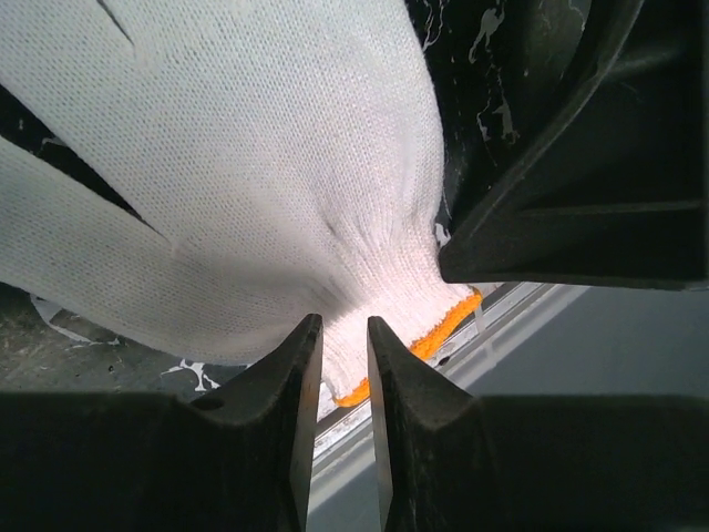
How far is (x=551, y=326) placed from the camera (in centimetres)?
27.2

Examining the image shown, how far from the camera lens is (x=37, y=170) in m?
0.103

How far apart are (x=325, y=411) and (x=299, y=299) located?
74 mm

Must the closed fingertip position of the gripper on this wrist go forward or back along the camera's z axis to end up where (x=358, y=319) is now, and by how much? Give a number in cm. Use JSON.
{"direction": "forward", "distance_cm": 1.9}

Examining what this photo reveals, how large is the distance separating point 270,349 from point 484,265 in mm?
81

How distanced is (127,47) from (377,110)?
0.231ft

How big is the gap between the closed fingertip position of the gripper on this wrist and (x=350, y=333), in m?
0.020

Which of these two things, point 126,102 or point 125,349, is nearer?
point 126,102

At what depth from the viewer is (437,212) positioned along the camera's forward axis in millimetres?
173

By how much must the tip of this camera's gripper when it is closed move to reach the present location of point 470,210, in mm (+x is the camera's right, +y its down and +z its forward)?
(57, -46, 49)

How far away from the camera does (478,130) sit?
182mm

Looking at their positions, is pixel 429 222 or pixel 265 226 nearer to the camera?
pixel 265 226

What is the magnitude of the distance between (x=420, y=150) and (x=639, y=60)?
0.064m

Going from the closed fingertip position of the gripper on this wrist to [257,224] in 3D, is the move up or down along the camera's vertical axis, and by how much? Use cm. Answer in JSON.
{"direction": "up", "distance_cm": 3.3}

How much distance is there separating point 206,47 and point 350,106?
4.3 cm

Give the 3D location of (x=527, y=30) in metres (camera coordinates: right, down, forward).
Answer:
(0.074, -0.097, 0.175)

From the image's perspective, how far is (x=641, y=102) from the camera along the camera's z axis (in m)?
0.114

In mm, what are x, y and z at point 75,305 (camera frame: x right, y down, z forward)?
(-74, 10, 118)

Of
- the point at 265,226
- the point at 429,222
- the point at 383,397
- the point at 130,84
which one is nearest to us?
the point at 383,397

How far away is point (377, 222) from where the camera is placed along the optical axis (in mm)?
150

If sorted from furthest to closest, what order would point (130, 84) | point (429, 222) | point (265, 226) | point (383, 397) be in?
1. point (429, 222)
2. point (265, 226)
3. point (130, 84)
4. point (383, 397)

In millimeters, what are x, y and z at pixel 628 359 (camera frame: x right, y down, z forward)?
(234, 74, 355)

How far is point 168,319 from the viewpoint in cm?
13.3

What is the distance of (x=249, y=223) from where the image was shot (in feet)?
0.433

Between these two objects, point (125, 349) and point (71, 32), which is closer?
point (71, 32)

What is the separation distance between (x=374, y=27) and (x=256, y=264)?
8.0 cm

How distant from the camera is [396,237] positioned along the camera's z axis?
0.156 meters
